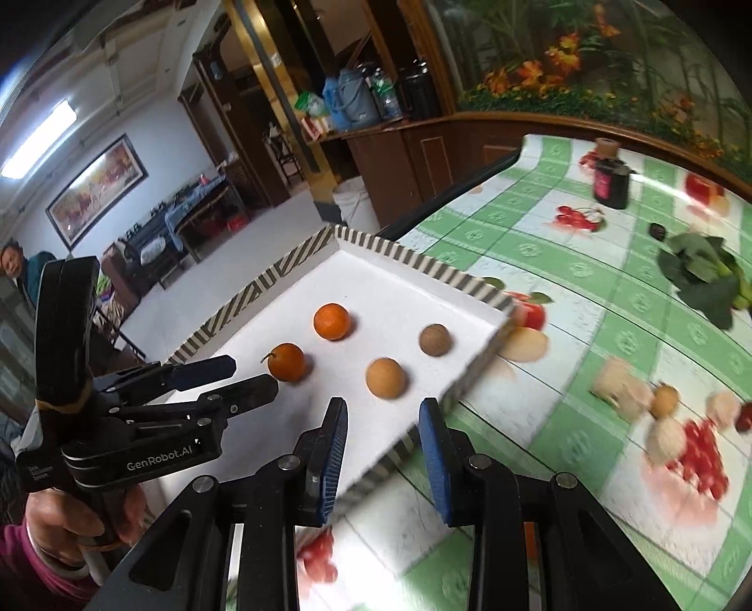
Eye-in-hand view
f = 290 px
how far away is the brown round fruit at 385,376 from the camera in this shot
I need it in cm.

Estimated at 18.7 cm.

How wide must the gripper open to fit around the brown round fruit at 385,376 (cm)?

Around 2.7 cm, I'd say.

